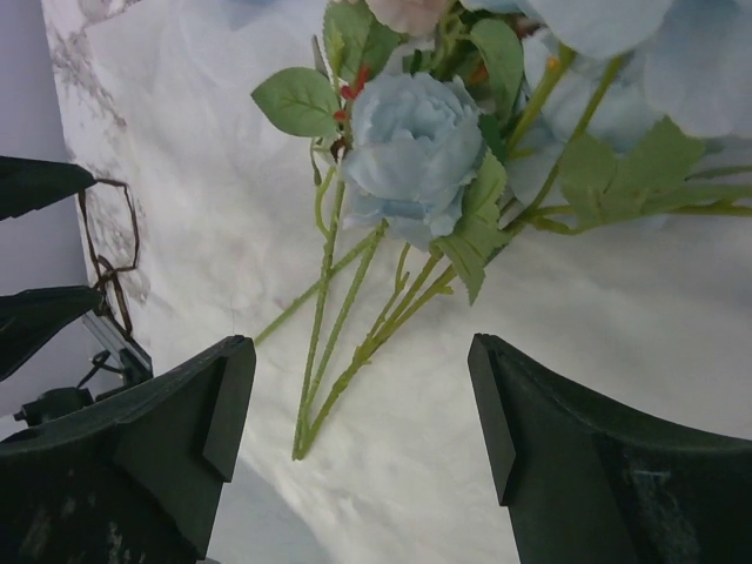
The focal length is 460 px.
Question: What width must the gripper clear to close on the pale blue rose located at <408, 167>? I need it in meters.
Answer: 0.039 meters

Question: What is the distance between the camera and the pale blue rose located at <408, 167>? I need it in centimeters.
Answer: 13.7 centimeters

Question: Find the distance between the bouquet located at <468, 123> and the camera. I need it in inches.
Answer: 5.3 inches

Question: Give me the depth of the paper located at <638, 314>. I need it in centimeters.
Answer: 18.4 centimeters

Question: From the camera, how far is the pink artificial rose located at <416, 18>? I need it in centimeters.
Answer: 18.1 centimeters

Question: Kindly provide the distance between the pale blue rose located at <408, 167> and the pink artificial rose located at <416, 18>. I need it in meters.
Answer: 0.083 meters

